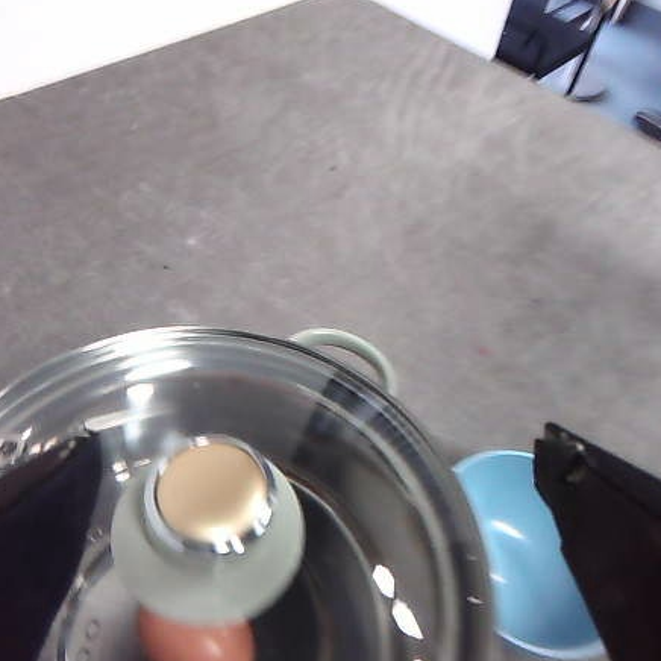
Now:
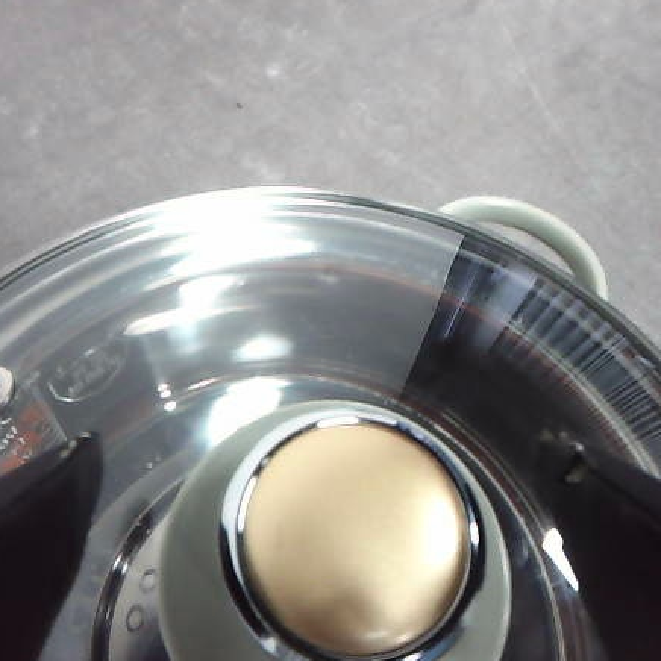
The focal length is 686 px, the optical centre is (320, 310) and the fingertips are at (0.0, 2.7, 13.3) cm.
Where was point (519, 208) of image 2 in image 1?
[340, 335]
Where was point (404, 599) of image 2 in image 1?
[232, 515]
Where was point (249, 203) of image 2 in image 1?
[168, 337]
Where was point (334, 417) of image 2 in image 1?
[205, 441]
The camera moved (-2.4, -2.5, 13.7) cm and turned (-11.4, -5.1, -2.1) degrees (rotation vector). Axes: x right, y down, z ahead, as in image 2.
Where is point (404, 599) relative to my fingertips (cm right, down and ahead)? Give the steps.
Same point in image 1: (232, 515)
Lens distortion: small
With the camera's turn undone = (232, 515) rotated by (11.4, 5.1, 2.1) degrees = (291, 370)
Parallax in y = 370 − 599 = -229 px
Pixels from centre = 370 − 310 = 60 px
Depth = (focal length × move down − pixels from centre × move ahead) / parallax = (686 × (-2.5) − 60 × 13.7) / (-229) = (-1715 − 822) / (-229) = -2537 / (-229) = 11.1 cm
Right of the camera = (x − centre x) × depth / focal length = (404 − 320) × 11.1 / 686 = 1.4 cm
Down from the camera = (y − centre y) × depth / focal length = (599 − 310) × 11.1 / 686 = 4.7 cm
From the fingertips = (right, down, depth) − fingertips = (1.4, 4.7, 11.1) − (0.0, 2.7, 13.3) = (1.4, 2.0, -2.2) cm
If I closed now, would that point be between the fingertips? maybe
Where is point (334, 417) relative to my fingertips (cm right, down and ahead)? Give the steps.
Same point in image 1: (205, 441)
Lens distortion: small
With the camera's turn undone = (205, 441) rotated by (11.4, 5.1, 2.1) degrees = (267, 299)
Parallax in y = 299 − 417 = -118 px
Pixels from centre = 299 − 310 = -11 px
Depth = (focal length × move down − pixels from centre × move ahead) / parallax = (686 × (-2.5) − (-11) × 13.7) / (-118) = (-1715 − (-150.7)) / (-118) = -1564.3 / (-118) = 13.3 cm
Right of the camera = (x − centre x) × depth / focal length = (334 − 320) × 13.3 / 686 = 0.3 cm
Down from the camera = (y − centre y) × depth / focal length = (417 − 310) × 13.3 / 686 = 2.1 cm
From the fingertips = (right, down, depth) − fingertips = (0.3, 2.1, 13.3) − (0.0, 2.7, 13.3) = (0.3, -0.6, 0.0) cm
If I closed now, would that point be between the fingertips? yes
